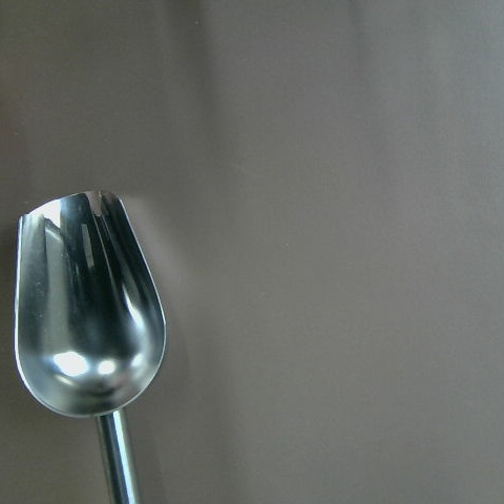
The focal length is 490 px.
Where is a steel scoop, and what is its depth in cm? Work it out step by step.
Pixel: (86, 326)
Opposite edges: (15, 347), (165, 347)
Span in pixels = 165 - 15 = 150 px
Real span ≈ 9.6 cm
Distance = focal length · real span / span in pixels = 490 · 9.6 / 150 = 31.4 cm
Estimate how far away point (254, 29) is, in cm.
33.7
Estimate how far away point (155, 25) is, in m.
0.335
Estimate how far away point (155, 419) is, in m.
0.355
